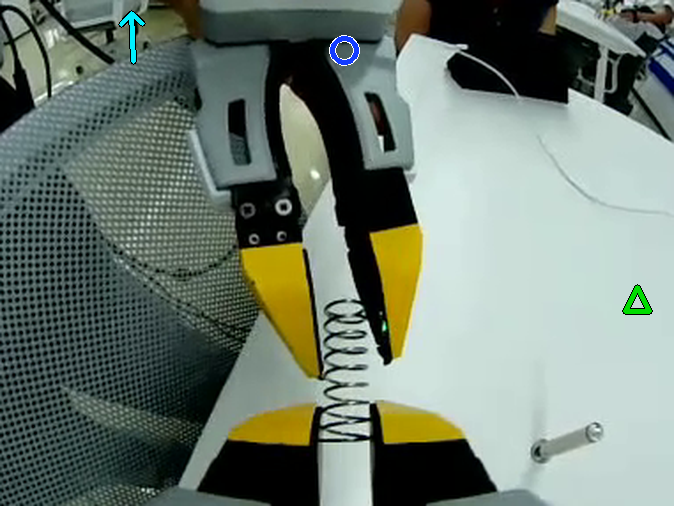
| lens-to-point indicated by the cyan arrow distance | 1.63 metres |
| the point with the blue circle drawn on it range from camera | 0.13 metres |
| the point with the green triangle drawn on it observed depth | 0.28 metres |
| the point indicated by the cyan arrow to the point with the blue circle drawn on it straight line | 2.35 metres |
